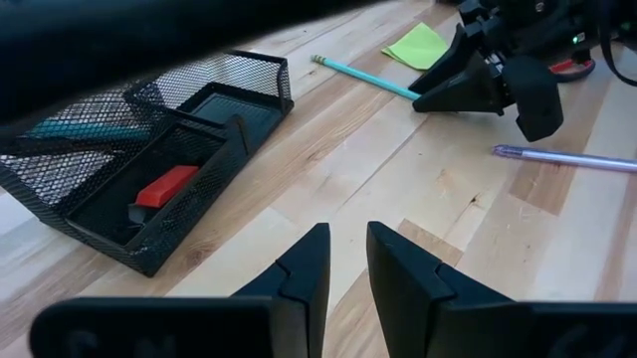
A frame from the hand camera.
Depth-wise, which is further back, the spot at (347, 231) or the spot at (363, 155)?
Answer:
The spot at (363, 155)
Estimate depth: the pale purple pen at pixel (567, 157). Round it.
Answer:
28 cm
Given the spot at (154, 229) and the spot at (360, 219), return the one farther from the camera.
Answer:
The spot at (360, 219)
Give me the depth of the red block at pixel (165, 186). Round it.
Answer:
24 cm
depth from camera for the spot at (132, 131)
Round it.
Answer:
24 cm
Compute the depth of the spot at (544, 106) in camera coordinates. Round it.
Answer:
24 cm
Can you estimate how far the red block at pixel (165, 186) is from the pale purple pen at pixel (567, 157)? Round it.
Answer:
34 cm
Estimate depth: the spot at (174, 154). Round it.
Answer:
26 cm
